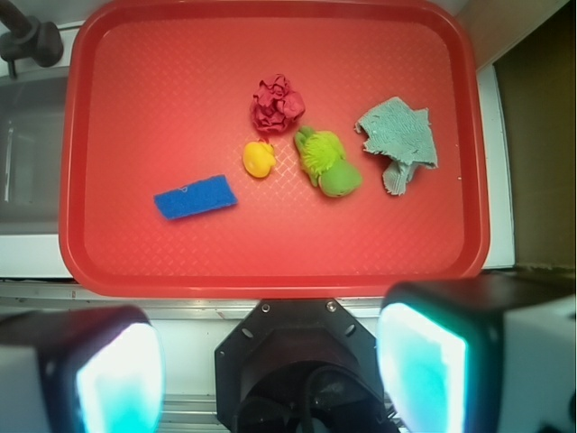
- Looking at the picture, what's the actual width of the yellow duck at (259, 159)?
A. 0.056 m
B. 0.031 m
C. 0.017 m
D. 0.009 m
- B
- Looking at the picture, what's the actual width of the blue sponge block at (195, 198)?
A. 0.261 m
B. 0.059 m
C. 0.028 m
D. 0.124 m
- C
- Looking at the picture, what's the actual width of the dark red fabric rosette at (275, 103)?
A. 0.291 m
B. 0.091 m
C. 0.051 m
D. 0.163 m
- C
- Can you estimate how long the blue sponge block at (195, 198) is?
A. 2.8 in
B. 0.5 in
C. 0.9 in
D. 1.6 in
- A
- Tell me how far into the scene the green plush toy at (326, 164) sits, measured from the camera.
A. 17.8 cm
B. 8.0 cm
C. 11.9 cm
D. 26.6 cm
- D
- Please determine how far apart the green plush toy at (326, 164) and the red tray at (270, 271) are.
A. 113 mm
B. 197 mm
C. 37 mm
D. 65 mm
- A
